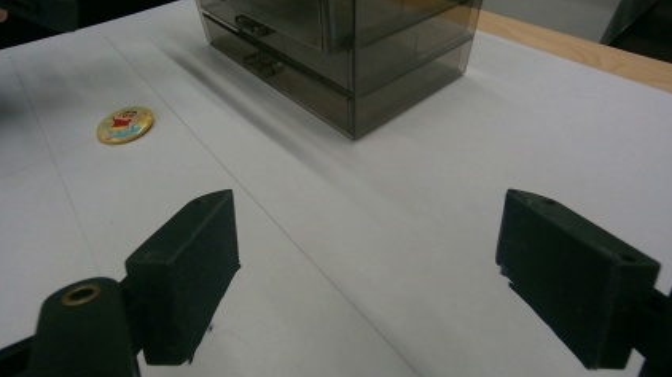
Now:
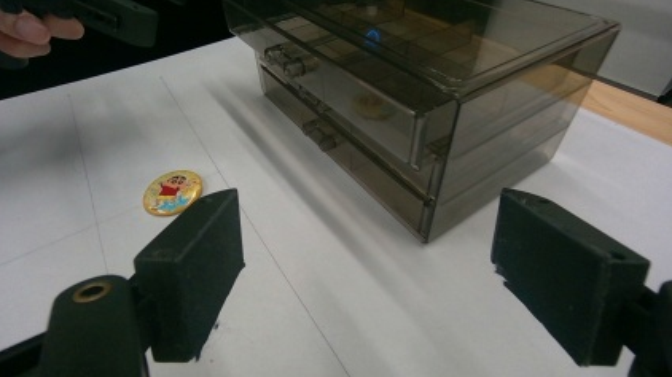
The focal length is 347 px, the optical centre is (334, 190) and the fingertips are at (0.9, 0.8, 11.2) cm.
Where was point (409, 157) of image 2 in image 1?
[320, 43]
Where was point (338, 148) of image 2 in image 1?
[277, 75]
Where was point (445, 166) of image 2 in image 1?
[354, 54]
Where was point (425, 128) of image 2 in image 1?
[329, 12]
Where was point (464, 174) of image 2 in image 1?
[376, 68]
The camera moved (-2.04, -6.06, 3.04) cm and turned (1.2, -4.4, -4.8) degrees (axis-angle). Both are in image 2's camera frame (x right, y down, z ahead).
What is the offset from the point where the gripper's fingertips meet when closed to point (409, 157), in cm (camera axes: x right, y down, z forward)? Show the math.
In image 1: (320, 43)
Lens distortion: small
Corrected for the turn = (320, 43) rotated by (-1.2, 4.4, 4.8) degrees = (359, 52)
Shift in y = 52 - 157 = -105 px
Pixels from centre = 52 - 190 = -138 px
Depth = (focal length * move down - pixels from centre * move ahead) / shift = (347 * (-6.06) - (-138) * 3.04) / (-105) = (-2102.82 - (-419.52)) / (-105) = -1683.3 / (-105) = 16.0 cm
Right of the camera = (x - centre x) * depth / focal length = (409 - 334) * 16.0 / 347 = 3.5 cm
Down from the camera = (y - centre y) * depth / focal length = (157 - 190) * 16.0 / 347 = -1.5 cm
From the fingertips = (right, down, depth) - fingertips = (3.5, -1.5, 16.0) - (0.9, 0.8, 11.2) = (2.6, -2.3, 4.8) cm
Would closing now pinch that exact spot? no
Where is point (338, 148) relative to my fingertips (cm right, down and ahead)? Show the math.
In image 1: (277, 75)
Lens distortion: small
Corrected for the turn = (277, 75) rotated by (-1.2, 4.4, 4.8) degrees = (314, 81)
Shift in y = 81 - 148 = -67 px
Pixels from centre = 81 - 190 = -109 px
Depth = (focal length * move down - pixels from centre * move ahead) / shift = (347 * (-6.06) - (-109) * 3.04) / (-67) = (-2102.82 - (-331.36)) / (-67) = -1771.46 / (-67) = 26.4 cm
Right of the camera = (x - centre x) * depth / focal length = (338 - 334) * 26.4 / 347 = 0.3 cm
Down from the camera = (y - centre y) * depth / focal length = (148 - 190) * 26.4 / 347 = -3.2 cm
From the fingertips = (right, down, depth) - fingertips = (0.3, -3.2, 26.4) - (0.9, 0.8, 11.2) = (-0.6, -4.0, 15.2) cm
Would closing now pinch that exact spot? no
